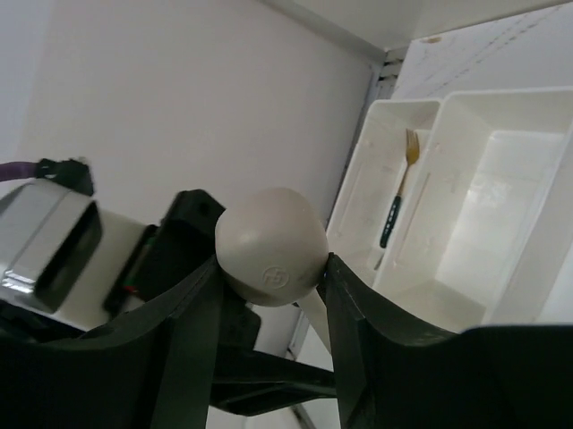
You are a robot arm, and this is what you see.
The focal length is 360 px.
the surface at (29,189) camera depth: 13 centimeters.
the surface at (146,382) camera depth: 7 centimeters.
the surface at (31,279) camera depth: 12 centimeters.
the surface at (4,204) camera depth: 13 centimeters.
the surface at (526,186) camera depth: 38 centimeters.
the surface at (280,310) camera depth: 83 centimeters.
